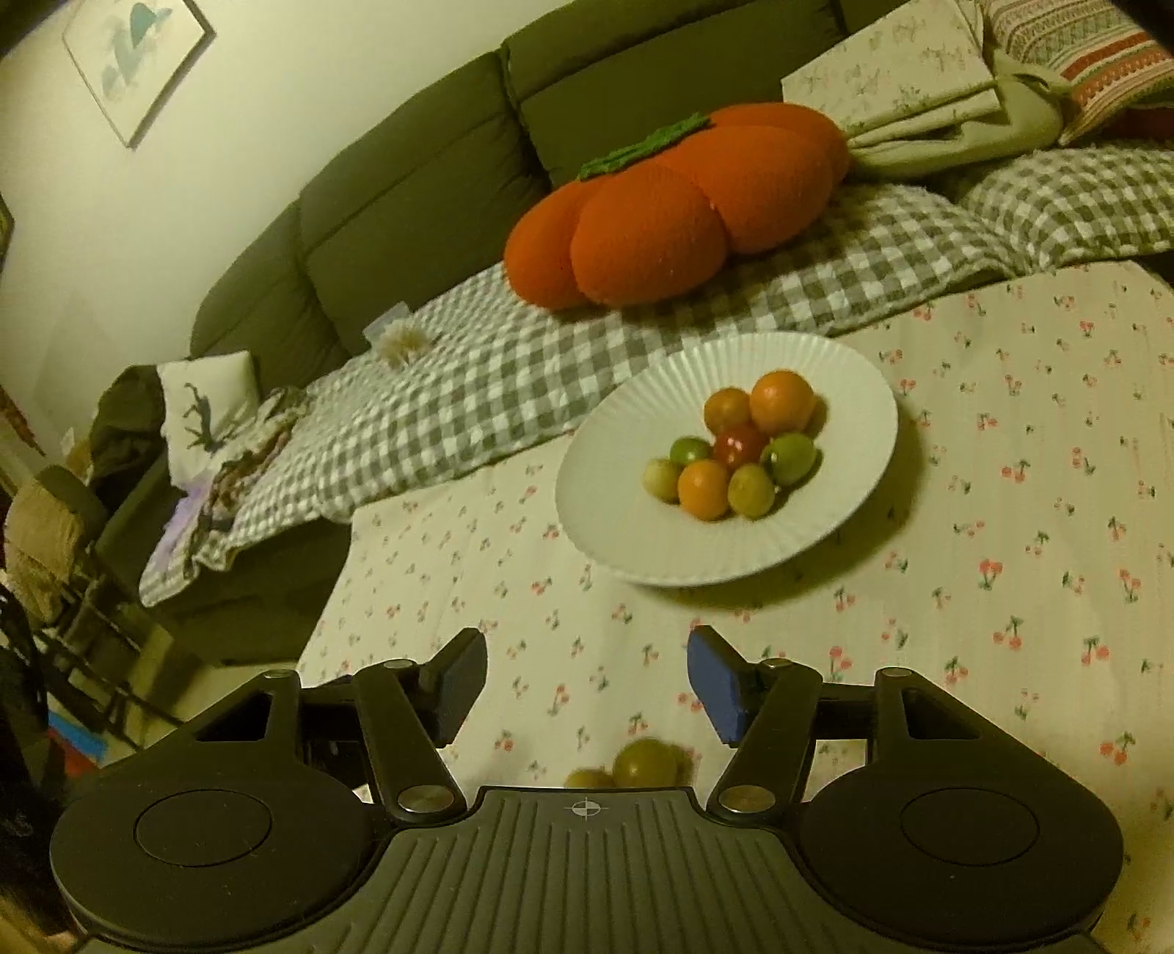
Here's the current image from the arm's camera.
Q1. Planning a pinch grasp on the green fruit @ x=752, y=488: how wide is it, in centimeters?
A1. approximately 2.6 cm

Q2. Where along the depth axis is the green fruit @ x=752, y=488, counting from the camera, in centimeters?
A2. approximately 27.3 cm

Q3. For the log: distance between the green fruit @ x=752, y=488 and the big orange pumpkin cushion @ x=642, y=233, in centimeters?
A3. approximately 22.1 cm

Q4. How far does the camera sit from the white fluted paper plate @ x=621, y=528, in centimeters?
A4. approximately 31.4 cm

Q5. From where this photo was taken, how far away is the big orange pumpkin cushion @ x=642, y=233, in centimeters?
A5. approximately 37.0 cm

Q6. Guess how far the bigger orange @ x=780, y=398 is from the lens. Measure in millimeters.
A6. approximately 291 mm

